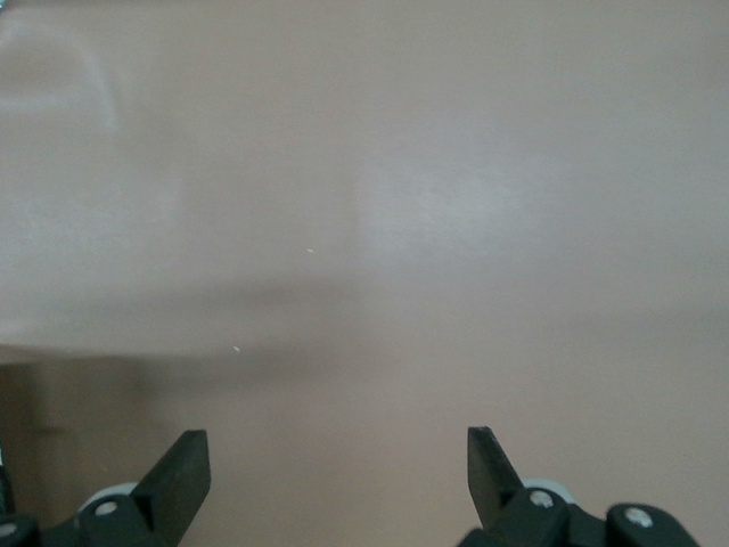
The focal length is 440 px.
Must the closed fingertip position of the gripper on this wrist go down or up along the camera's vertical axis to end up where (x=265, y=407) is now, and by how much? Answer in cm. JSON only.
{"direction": "down", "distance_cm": 10.6}

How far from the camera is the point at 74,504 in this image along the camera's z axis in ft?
1.81

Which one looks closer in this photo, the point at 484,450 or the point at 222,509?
the point at 484,450

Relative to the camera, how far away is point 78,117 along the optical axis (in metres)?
0.53

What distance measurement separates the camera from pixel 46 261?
1.756ft

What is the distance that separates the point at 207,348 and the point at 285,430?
0.463 ft

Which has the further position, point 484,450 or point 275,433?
point 275,433

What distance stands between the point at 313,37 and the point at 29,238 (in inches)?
16.69

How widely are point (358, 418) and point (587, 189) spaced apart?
0.40m

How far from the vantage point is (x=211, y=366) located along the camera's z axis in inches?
21.53

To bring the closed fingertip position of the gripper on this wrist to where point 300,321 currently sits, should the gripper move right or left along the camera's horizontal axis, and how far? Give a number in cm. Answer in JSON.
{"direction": "left", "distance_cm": 7.2}

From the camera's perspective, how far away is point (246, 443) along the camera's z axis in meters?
0.55

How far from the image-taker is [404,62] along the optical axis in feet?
1.72

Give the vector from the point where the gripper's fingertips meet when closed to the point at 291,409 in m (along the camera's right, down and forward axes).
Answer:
(-0.085, 0.109, 0.388)

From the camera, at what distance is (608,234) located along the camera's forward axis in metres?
0.54

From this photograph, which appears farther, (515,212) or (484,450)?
(515,212)

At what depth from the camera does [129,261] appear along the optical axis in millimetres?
537

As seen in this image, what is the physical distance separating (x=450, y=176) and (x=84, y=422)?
54.8 centimetres

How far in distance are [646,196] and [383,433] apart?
0.44 m

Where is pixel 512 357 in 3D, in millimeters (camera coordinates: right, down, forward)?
(181, 103, 551)

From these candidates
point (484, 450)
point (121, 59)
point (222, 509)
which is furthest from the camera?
point (222, 509)

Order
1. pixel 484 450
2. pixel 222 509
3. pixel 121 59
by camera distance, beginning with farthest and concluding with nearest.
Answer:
pixel 222 509 > pixel 121 59 > pixel 484 450

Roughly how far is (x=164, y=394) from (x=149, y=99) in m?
0.36

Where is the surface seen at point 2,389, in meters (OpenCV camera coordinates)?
(-0.453, 0.142, 0.543)

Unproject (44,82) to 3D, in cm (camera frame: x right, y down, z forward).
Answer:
(-38.6, -23.1, 52.3)

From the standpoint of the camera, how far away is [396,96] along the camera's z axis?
0.53 meters

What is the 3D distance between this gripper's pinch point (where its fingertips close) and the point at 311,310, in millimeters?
385
